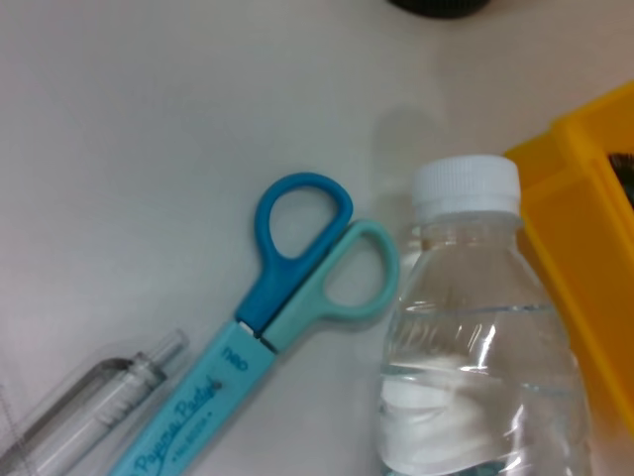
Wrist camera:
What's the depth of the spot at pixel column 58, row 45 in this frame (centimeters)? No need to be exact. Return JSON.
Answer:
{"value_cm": 18}
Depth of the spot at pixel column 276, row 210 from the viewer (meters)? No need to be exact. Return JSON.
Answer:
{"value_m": 0.19}
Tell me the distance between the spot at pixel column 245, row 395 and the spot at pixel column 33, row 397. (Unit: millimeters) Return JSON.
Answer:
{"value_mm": 55}
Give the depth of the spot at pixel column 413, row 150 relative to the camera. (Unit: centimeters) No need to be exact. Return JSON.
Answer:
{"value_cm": 21}
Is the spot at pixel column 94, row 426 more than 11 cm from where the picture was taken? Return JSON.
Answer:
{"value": true}
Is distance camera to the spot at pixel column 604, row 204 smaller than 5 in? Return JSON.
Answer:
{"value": false}
